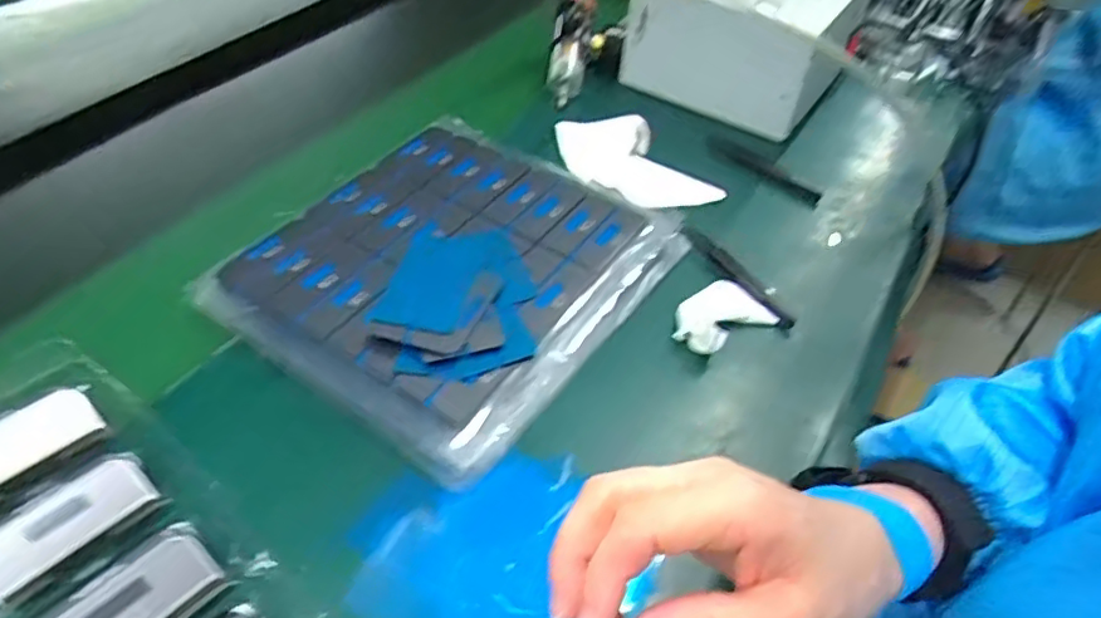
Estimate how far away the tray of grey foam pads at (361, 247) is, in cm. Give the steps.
Edges: (195, 303), (689, 247)
Real span ≈ 33.9 cm
Span in the image = sqrt((689 - 195)^2 + (303 - 247)^2) = 497 px
Focal length ≈ 700 px
Depth = focal length * real span / span in the image = 700 * 33.9 / 497 = 47.7 cm
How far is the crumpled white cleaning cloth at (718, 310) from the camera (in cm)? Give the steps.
Edges: (672, 338), (756, 300)
Real span ≈ 6.1 cm
Span in the image = sqrt((756 - 672)^2 + (338 - 300)^2) = 92 px
Depth = focal length * real span / span in the image = 700 * 6.1 / 92 = 46.4 cm
